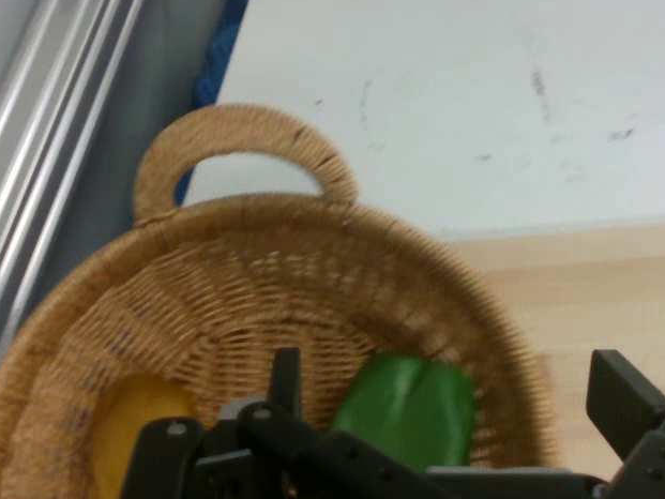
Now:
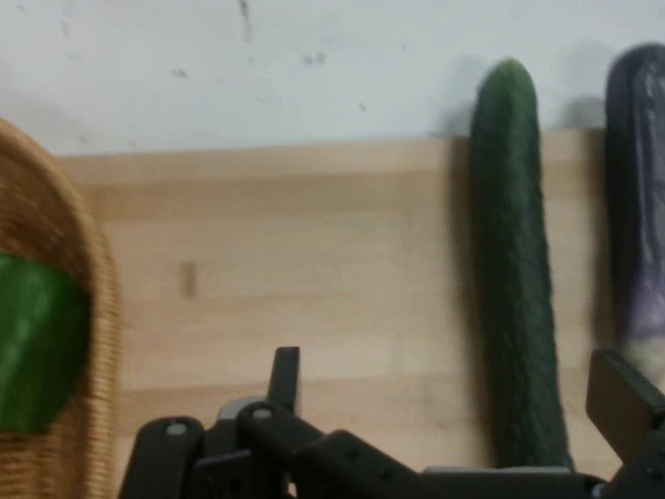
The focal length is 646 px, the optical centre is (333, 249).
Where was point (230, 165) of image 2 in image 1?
[568, 249]
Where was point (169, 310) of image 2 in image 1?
hidden
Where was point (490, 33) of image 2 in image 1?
out of view
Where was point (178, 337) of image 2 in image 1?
hidden
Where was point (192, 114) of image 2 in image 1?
[503, 198]
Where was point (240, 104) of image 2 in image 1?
[551, 186]
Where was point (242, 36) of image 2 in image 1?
[542, 120]
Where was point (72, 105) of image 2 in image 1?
[383, 196]
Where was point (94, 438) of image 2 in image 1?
out of view
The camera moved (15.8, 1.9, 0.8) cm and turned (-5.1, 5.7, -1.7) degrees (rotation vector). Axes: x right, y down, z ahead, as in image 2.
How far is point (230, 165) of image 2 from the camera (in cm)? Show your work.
Same point in image 1: (568, 249)
Lens distortion: small
Corrected for the turn = (568, 249) rotated by (5.1, -5.7, 1.7) degrees = (499, 198)
Parallax in x = 499 − 230 = 269 px
Pixels from centre = 499 − 333 = 166 px
Depth = (focal length × move right − pixels from centre × move ahead) / parallax = (646 × 15.8 − 166 × 0.8) / 269 = (10206.8 − 132.8) / 269 = 10074 / 269 = 37.4 cm
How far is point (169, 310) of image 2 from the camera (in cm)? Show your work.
Same point in image 1: hidden, so can't triangulate
Depth ≈ 35.8 cm
